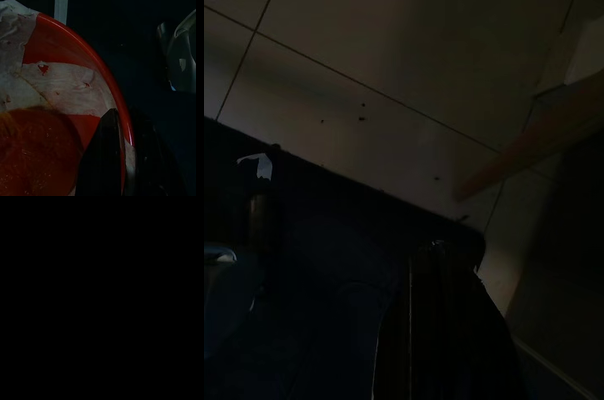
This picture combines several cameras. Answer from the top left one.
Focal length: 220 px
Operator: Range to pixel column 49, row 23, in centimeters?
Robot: Approximately 9 centimeters
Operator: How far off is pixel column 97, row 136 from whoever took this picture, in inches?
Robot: Approximately 3 inches
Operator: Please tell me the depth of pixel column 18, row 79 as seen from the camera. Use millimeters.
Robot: Approximately 150 millimeters
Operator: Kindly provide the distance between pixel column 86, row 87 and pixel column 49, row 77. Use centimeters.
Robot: Approximately 3 centimeters
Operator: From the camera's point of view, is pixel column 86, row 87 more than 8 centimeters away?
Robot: Yes
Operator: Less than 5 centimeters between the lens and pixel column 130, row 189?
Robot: No
